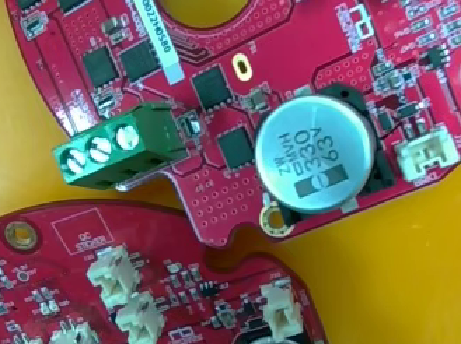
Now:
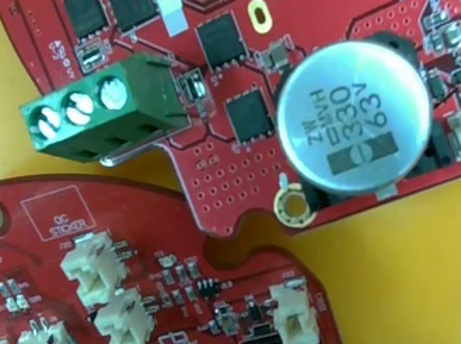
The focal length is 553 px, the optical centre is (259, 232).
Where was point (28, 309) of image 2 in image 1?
[59, 312]
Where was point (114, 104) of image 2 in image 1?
[128, 145]
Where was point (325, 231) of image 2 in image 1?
[303, 239]
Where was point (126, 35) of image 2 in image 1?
[134, 84]
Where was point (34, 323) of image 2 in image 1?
[63, 324]
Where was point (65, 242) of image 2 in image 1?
[88, 255]
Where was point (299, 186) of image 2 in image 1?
[278, 204]
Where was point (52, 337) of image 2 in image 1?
[80, 335]
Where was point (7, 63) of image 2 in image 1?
[34, 106]
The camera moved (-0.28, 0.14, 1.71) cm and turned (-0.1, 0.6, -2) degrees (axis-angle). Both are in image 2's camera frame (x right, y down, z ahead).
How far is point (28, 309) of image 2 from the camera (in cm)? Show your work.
Match in image 1: (59, 312)
Lens distortion: small
Without the rotation = (59, 312) rotated by (0.1, -0.6, 2) degrees = (50, 304)
Shift in x = 50 − 28 = 22 px
Pixels from centre = 50 − 259 = -209 px
Depth = (focal length × move right − pixels from centre × move ahead) / shift = (553 × (-0.28) − (-209) × 1.71) / 22 = (-154.84 − (-357.39)) / 22 = 202.55 / 22 = 9.2 cm
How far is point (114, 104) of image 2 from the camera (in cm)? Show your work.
Match in image 1: (128, 145)
Lens distortion: small
Without the rotation = (128, 145) rotated by (0.1, -0.6, 2) degrees = (125, 139)
Shift in y = 139 − 104 = 35 px
Pixels from centre = 139 − 232 = -93 px
Depth = (focal length × move down − pixels from centre × move ahead) / shift = (553 × 0.14 − (-93) × 1.71) / 35 = (77.42 − (-159.03)) / 35 = 236.45 / 35 = 6.8 cm
